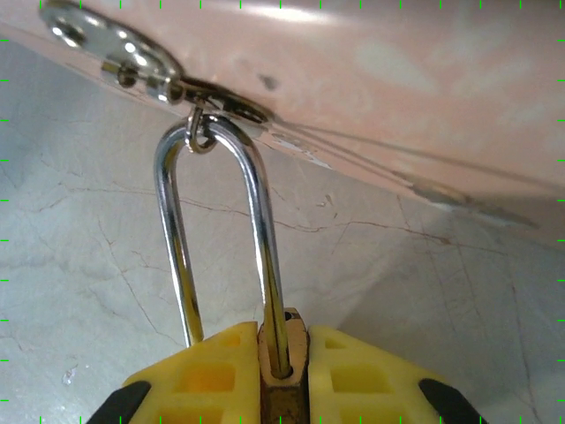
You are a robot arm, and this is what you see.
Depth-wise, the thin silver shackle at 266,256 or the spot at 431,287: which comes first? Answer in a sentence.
The thin silver shackle at 266,256 is nearer.

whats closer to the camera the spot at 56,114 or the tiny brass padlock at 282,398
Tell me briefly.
Closer: the tiny brass padlock at 282,398

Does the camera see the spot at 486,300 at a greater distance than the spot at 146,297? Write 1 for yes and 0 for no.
0

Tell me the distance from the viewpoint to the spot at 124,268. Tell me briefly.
Roughly 143 mm from the viewpoint.

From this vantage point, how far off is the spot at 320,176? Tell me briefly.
About 110 mm from the camera.

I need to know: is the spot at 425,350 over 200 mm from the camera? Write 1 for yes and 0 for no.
0

